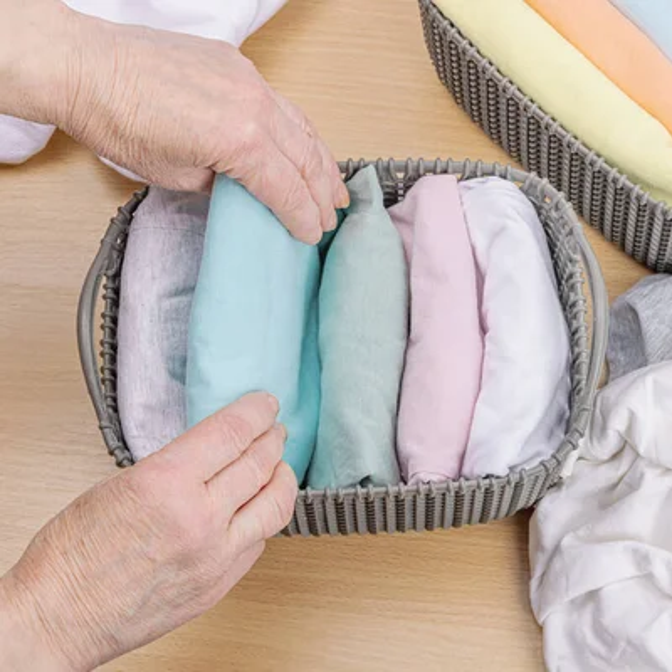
Roughly how long would you say the pastel colored clothing seen at (362,345) is? Give it in centimetres. Roughly is fine. -> 17 cm.
Determine the physical width of the pastel colored clothing seen at (362,345). Give it in centimetres. Roughly is fine. -> 4 cm.
For the grey woven basket seen at (395,498), is its width over 16 cm? -> Yes.
